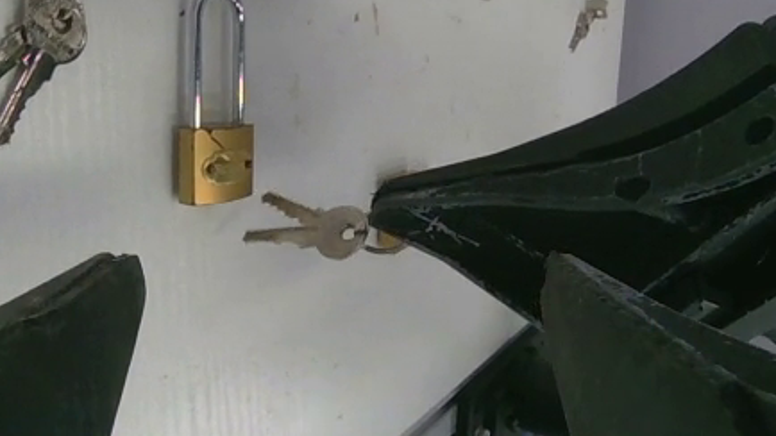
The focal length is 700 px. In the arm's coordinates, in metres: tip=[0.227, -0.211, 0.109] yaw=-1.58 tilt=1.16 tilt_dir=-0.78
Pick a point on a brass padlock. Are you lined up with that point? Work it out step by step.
Brass padlock: at (215, 152)
Going straight down, the gripper lands at: (62, 216)
Error right in the picture: about 0.051 m
Error up in the picture: about 0.014 m
Picture right, in the arm's axes = (cos(yaw), sin(yaw)) = (cos(-1.58), sin(-1.58)) = (-0.009, -1.000)
Picture up, in the arm's axes = (-sin(yaw), cos(yaw)) = (1.000, -0.009)
Move = error right * picture right + error up * picture up = 0.051 * (-0.009, -1.000) + 0.014 * (1.000, -0.009) = (0.014, -0.051) m
Goal = tip + move = (0.227, -0.211) + (0.014, -0.051) = (0.241, -0.262) m
Distance to move = sqrt(0.014^2 + (-0.051)^2) = 0.053 m
Lined up (within 0.02 m)? 0.053 >= 0.02, so no
